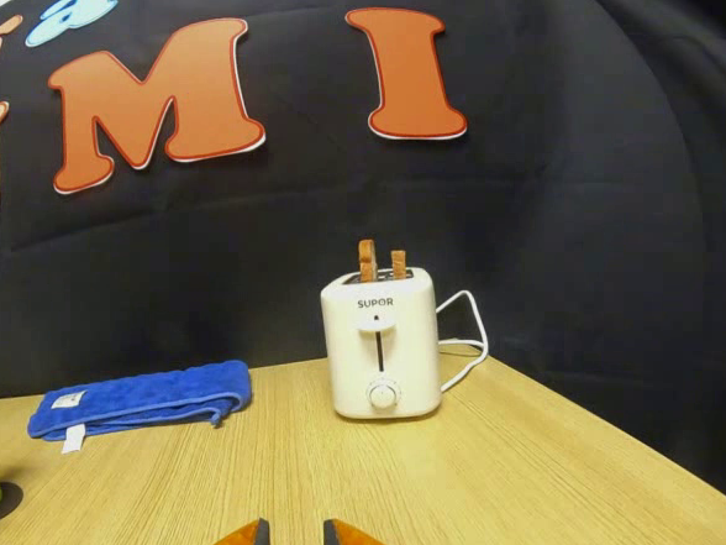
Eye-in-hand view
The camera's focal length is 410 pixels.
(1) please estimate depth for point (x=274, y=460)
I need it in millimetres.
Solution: Looks like 345mm.
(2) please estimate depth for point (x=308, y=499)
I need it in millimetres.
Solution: Looks like 270mm.
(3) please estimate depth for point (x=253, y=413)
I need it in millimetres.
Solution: Looks like 477mm.
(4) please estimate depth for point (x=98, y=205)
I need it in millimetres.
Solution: Looks like 577mm.
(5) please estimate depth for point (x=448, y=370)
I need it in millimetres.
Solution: Looks like 549mm.
